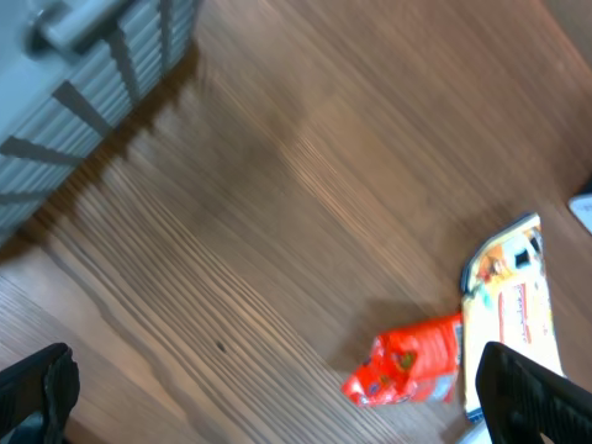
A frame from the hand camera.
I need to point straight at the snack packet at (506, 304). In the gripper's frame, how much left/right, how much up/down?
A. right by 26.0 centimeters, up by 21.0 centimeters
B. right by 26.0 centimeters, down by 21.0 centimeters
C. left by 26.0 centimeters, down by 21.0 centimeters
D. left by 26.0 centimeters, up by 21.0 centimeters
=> B
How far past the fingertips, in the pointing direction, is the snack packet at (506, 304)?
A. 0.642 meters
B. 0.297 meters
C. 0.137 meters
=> B
